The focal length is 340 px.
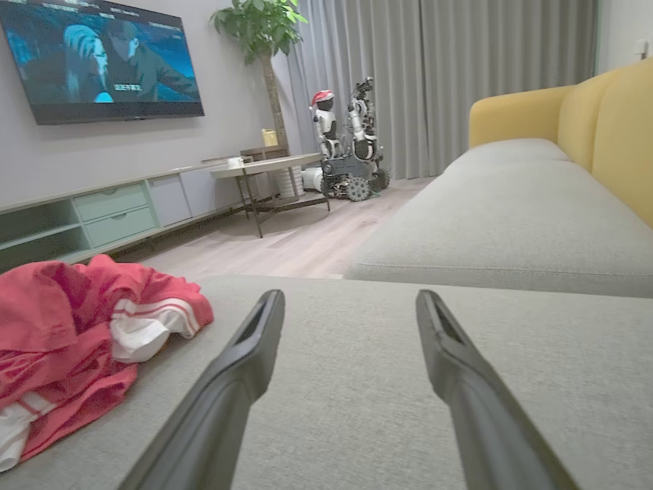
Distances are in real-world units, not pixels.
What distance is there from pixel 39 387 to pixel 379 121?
3.79m

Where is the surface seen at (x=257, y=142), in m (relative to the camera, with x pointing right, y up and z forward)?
(-0.679, 1.013, 3.480)

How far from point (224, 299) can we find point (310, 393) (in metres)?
0.26

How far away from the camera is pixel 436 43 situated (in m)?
3.21

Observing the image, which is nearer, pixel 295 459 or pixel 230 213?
pixel 295 459

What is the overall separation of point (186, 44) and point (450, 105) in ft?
7.76

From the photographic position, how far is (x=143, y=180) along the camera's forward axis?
2.15 metres

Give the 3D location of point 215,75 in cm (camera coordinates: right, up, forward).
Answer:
(-94.5, 145.7, 305.3)

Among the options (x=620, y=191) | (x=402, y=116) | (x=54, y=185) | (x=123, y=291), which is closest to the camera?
(x=123, y=291)

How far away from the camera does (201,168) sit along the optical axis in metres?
2.51

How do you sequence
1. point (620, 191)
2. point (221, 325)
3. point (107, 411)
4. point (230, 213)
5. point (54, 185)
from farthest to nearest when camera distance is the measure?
point (230, 213), point (54, 185), point (620, 191), point (221, 325), point (107, 411)

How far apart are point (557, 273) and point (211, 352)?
1.593 ft

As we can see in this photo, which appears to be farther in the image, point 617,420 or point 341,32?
point 341,32

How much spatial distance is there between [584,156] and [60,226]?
2558 millimetres

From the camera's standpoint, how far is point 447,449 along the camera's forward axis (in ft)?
0.60

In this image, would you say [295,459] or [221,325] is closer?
[295,459]

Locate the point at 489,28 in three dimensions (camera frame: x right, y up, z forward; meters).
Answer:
(1.434, 1.899, 2.969)

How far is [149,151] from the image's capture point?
8.377ft

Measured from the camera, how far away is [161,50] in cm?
256.7

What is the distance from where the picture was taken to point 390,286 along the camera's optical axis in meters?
0.44

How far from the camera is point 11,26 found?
6.006ft

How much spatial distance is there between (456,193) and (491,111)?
193.2 centimetres

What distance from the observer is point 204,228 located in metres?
2.84
